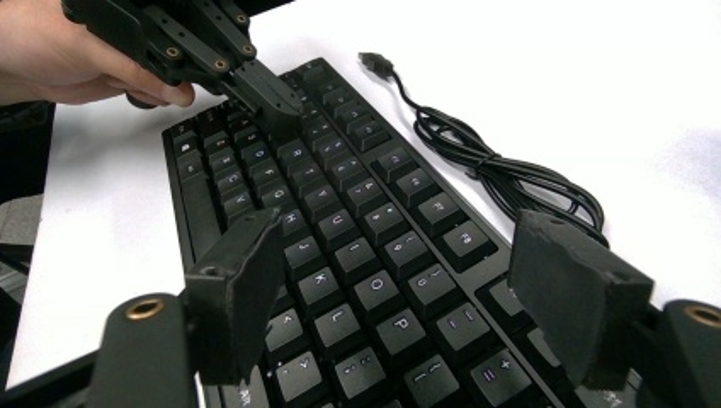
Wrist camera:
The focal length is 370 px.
Q1. Is the camera closer to the spot at pixel (356,26) than to the spot at pixel (412,323)?
A1. no

Q2. Is the camera closer to the spot at pixel (68,109) than to the spot at pixel (305,80)?
A2. no

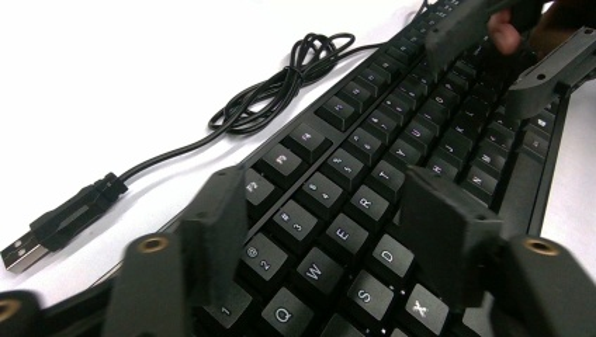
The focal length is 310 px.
Q3. Is the camera closer to the spot at pixel (495,277) than to the spot at pixel (398,299)?
A3. yes

Q4. Is the camera closer to the spot at pixel (332,282) than to the spot at pixel (338,208)?
A4. yes

